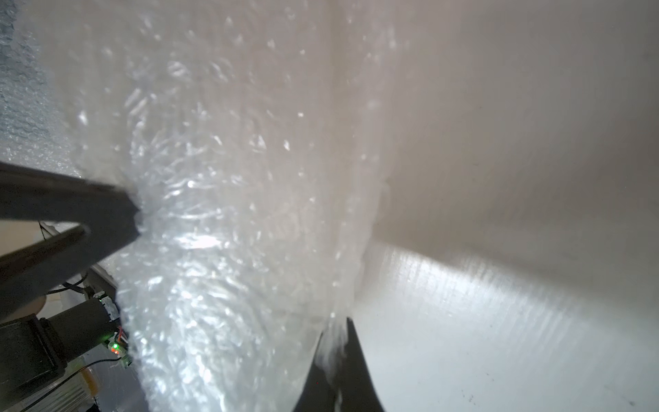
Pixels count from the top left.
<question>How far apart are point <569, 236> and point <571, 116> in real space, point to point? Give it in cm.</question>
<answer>4.3cm</answer>
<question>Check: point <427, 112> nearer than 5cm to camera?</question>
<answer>no</answer>
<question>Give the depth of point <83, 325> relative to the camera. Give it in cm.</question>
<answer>32.4cm</answer>
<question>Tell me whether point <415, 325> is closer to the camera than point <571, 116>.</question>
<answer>no</answer>
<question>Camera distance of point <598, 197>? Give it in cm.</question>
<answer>8.4cm</answer>
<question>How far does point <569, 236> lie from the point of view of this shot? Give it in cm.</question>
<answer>9.1cm</answer>
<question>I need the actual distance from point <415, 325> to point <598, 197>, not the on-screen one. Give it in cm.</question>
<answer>9.6cm</answer>
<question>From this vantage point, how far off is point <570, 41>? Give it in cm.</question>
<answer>7.8cm</answer>
